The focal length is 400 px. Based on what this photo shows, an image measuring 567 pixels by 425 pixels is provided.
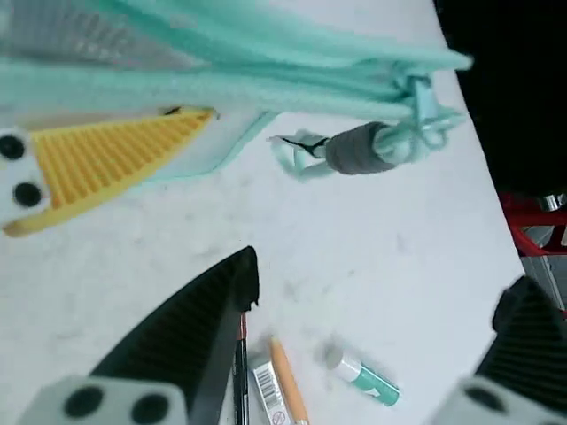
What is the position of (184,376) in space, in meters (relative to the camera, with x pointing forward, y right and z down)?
(0.085, -0.023, 0.035)

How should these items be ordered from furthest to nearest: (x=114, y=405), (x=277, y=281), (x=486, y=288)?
(x=486, y=288), (x=277, y=281), (x=114, y=405)

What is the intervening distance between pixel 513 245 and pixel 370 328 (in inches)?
8.03

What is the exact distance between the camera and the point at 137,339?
94 mm

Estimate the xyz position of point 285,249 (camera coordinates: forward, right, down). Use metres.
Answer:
(0.330, -0.006, 0.030)

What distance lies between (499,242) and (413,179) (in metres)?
0.13

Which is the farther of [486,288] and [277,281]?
[486,288]

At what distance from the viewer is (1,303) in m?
0.24

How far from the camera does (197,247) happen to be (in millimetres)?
299

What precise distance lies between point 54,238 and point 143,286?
0.06 meters

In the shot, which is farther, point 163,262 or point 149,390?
point 163,262

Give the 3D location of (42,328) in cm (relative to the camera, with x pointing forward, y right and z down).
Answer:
(25.2, -15.8, 7.3)

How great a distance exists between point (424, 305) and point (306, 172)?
0.18m

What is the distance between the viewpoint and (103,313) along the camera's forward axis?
0.881ft

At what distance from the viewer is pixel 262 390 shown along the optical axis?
1.007 ft

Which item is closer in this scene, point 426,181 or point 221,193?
point 221,193

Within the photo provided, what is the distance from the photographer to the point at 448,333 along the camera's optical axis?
399 millimetres

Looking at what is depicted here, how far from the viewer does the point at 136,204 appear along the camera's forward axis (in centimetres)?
28.2

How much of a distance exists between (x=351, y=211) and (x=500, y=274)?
198 millimetres

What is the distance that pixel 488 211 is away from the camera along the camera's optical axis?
43.0 centimetres

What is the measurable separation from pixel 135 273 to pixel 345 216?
7.05 inches

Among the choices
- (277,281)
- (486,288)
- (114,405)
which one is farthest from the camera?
(486,288)

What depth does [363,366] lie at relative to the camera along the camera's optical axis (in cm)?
35.2
